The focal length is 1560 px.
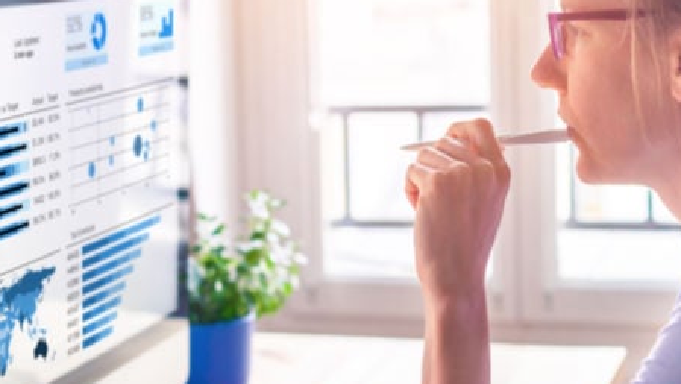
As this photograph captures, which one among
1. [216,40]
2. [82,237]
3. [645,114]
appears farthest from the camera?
[216,40]

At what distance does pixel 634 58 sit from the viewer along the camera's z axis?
1315 millimetres

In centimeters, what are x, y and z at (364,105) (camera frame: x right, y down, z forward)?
(5, -18, 332)

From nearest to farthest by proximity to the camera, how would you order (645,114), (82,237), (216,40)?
1. (645,114)
2. (82,237)
3. (216,40)

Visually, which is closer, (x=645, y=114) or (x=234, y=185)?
(x=645, y=114)

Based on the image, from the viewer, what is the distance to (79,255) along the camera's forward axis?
1621 millimetres

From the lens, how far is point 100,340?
1.71 m

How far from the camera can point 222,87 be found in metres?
3.23

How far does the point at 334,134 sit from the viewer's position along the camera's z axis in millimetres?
3428

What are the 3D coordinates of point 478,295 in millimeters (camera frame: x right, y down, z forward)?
(125, 94, 1414)

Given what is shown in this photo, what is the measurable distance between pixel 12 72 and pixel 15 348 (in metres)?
0.27

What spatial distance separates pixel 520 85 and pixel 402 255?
487 millimetres

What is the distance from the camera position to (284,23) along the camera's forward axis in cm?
325

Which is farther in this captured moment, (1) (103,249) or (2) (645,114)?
(1) (103,249)

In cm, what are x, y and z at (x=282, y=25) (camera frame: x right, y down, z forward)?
(-12, -35, 325)

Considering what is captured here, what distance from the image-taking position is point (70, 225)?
1.59 metres

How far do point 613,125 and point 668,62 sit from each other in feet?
0.30

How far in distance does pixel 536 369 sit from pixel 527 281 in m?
1.03

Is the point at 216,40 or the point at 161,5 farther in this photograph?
the point at 216,40

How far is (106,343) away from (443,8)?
1.66 metres

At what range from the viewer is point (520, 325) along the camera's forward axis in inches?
127

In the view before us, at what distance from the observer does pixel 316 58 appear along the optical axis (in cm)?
327

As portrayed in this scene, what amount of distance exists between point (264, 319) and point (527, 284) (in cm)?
58
